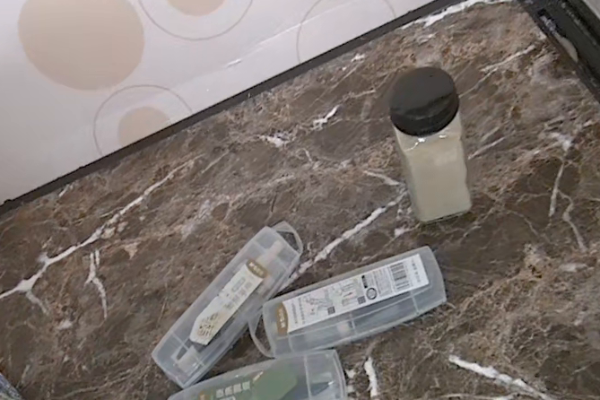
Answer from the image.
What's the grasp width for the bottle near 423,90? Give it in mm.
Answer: Somewhere near 40 millimetres.
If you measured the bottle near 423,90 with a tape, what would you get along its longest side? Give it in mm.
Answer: Maybe 106 millimetres.
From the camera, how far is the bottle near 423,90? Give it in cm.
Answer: Around 37.1 centimetres.
